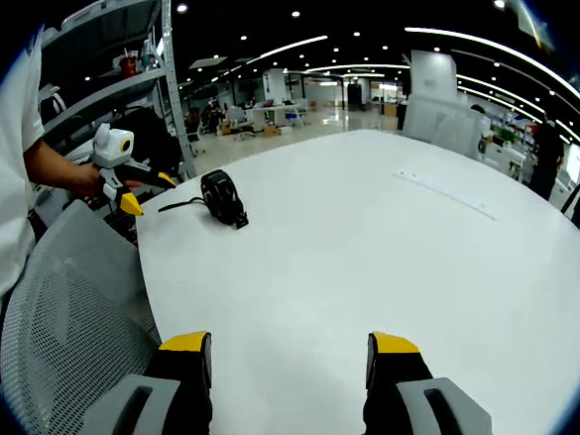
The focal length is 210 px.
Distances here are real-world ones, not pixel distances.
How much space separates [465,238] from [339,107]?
629.7cm

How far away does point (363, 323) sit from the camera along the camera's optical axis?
174 mm

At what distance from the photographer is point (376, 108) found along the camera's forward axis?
200.14 inches

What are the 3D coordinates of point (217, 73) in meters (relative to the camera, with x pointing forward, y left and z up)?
(5.101, 2.217, 4.471)

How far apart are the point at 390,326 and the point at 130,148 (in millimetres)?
480

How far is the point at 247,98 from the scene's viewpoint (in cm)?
558.5

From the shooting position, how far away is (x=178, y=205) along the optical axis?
1.548 feet

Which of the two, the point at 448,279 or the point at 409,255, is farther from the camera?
the point at 409,255

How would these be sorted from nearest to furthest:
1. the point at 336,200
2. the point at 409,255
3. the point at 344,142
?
the point at 409,255, the point at 336,200, the point at 344,142

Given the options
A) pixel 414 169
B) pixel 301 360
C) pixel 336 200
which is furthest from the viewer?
pixel 414 169

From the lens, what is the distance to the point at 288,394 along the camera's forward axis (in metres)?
0.125

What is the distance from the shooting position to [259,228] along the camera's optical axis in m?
0.346

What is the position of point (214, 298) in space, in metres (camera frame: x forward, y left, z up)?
(0.225, 0.090, -0.096)

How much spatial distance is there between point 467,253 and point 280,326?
27.3cm

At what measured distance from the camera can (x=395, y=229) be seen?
0.969 ft

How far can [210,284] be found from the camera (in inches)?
9.72

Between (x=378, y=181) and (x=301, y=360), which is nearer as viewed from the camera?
(x=301, y=360)

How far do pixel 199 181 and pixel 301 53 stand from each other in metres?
6.334

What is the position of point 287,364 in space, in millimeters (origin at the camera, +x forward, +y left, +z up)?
(149, 3, -126)

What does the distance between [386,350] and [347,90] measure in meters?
6.723

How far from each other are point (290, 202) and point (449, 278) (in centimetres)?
30.6

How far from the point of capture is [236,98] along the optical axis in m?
5.519

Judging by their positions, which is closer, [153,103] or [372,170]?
[372,170]
